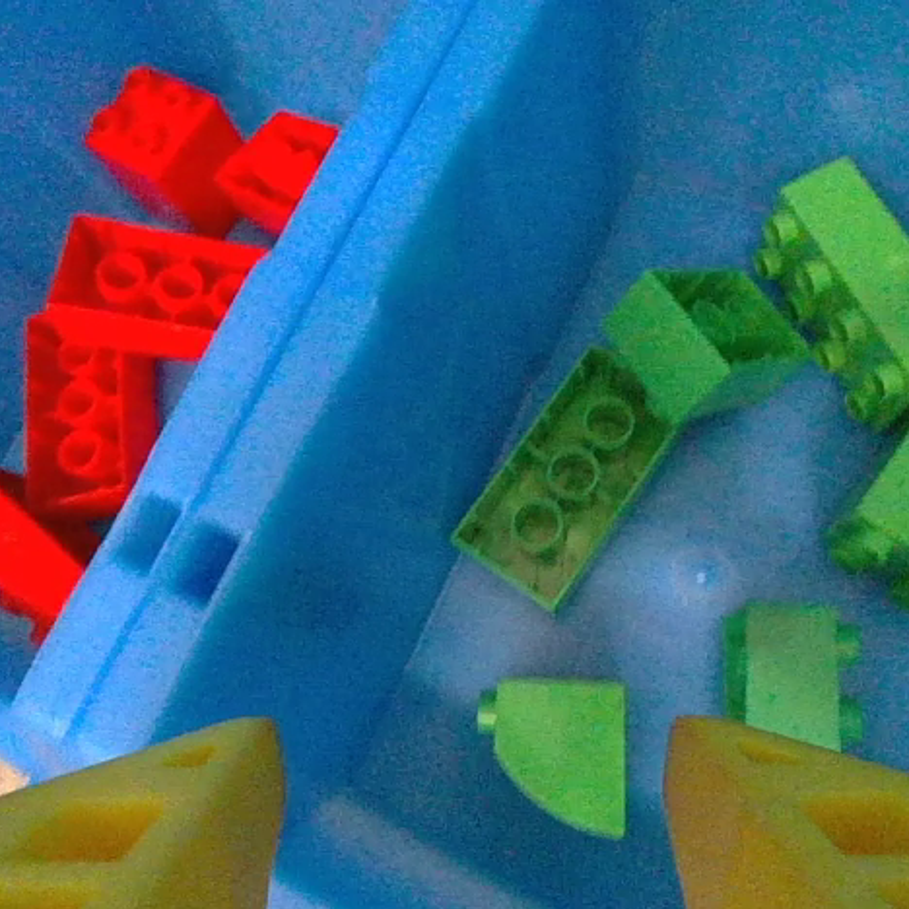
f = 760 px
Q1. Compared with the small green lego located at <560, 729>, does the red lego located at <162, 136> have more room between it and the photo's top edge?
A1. No.

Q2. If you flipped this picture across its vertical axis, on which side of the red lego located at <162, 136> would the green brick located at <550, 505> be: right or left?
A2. Left.

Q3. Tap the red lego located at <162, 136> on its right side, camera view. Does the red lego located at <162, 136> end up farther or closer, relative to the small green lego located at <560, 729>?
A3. Farther.

